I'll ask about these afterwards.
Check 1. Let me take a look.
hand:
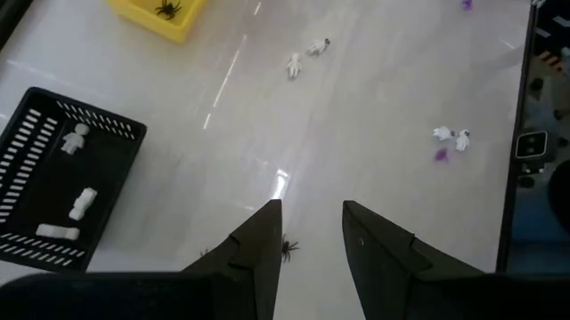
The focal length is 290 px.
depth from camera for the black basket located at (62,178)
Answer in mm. 309 mm
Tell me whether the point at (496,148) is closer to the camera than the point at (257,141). no
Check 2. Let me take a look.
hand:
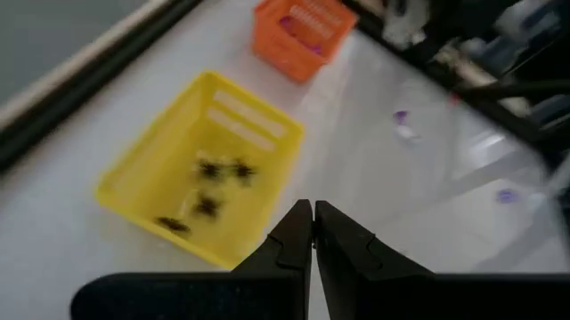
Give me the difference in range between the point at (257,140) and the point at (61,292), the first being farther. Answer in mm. 113 mm
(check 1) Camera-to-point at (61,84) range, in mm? 329 mm
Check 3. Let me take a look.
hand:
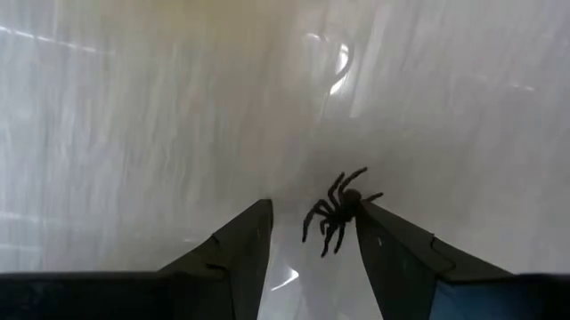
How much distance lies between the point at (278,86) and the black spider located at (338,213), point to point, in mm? 51 mm
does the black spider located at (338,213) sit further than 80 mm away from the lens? yes
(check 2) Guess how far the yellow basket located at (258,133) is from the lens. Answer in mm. 304 mm
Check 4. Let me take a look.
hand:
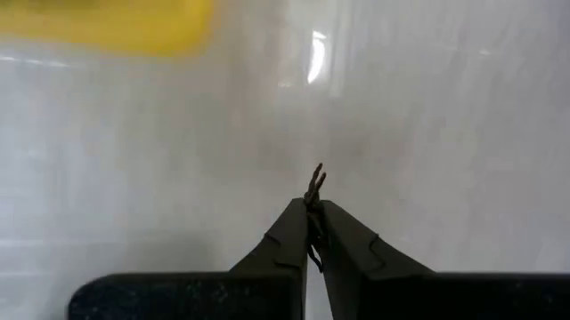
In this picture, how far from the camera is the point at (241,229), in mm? 136 mm
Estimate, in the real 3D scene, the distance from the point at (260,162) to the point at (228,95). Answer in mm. 32 mm
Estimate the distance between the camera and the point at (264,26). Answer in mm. 112 mm
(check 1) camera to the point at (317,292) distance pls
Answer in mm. 367 mm
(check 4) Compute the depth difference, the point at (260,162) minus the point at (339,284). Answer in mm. 54 mm
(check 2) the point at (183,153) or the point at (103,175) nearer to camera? the point at (103,175)
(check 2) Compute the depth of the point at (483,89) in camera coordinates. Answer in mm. 563 mm
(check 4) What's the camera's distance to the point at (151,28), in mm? 106 mm
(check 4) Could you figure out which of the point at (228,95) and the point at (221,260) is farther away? the point at (221,260)
